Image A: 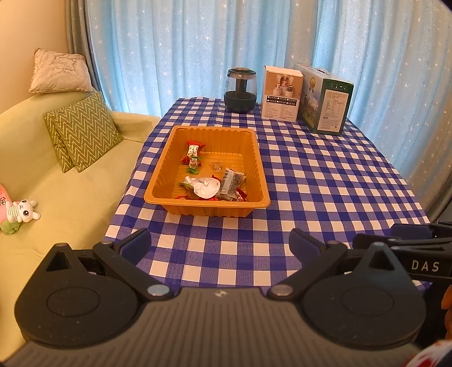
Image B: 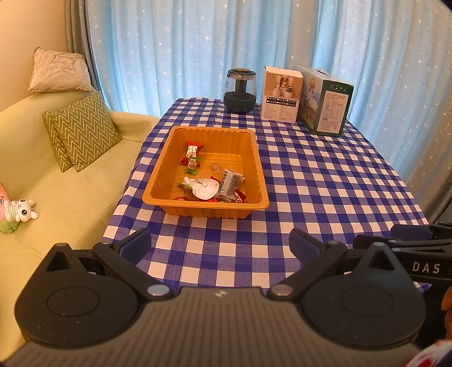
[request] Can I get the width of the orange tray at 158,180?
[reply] approx. 21.8cm
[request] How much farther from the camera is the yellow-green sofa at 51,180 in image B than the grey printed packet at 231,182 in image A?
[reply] 46.9cm
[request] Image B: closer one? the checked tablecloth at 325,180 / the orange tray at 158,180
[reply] the orange tray
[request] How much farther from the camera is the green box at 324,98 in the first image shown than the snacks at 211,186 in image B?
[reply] 19.9cm
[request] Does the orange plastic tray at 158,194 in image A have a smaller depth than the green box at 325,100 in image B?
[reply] yes
